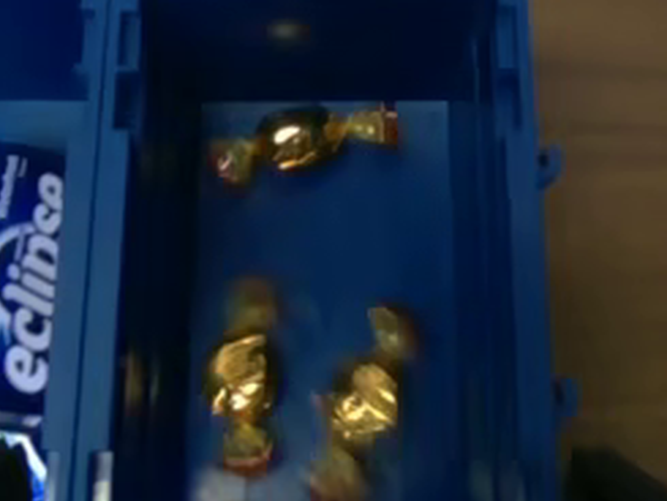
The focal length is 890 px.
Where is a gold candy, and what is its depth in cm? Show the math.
Location: (300, 137)
Endpoints: (214, 159), (396, 113)
Size in pixels = sqrt((396 - 214)^2 + (159 - 113)^2) = 188 px
Physical size ≈ 5.9 cm
Depth = focal length * physical size / size in pixels = 890 * 5.9 / 188 = 27.9 cm
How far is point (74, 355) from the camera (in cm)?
18.9
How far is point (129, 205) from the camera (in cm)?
20.1
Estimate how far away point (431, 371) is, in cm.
26.4
